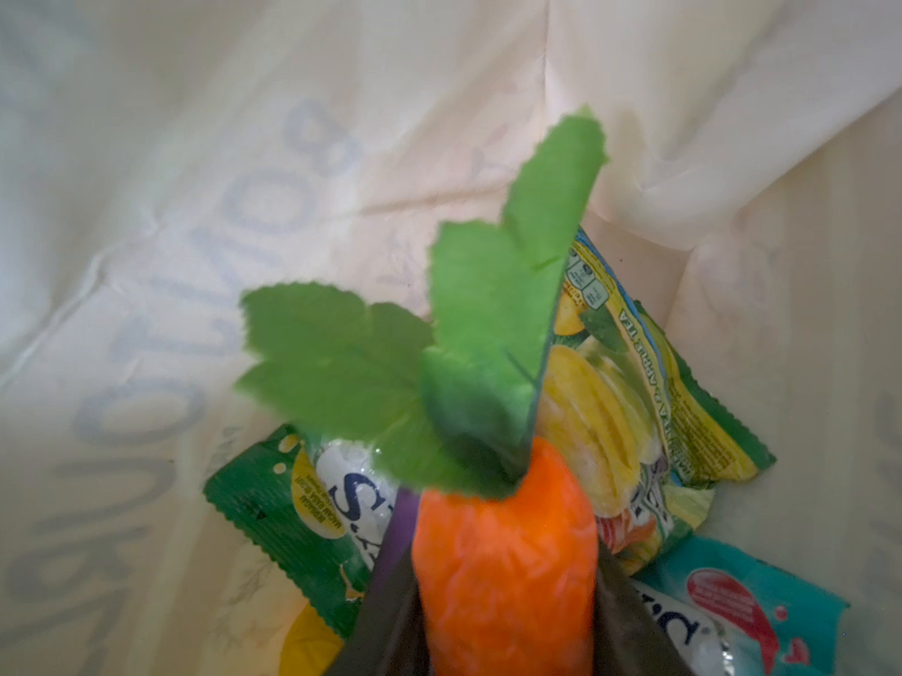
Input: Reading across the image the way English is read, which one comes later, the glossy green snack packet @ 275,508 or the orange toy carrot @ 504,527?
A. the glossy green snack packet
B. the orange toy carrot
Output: B
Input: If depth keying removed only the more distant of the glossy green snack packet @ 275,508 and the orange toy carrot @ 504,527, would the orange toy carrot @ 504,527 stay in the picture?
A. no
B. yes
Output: B
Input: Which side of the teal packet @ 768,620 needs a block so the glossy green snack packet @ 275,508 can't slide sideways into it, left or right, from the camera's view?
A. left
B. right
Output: A
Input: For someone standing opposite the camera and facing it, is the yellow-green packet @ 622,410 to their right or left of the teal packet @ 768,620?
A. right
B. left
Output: A
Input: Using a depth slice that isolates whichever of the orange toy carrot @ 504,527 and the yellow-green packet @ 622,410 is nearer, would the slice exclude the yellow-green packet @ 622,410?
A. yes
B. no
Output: A
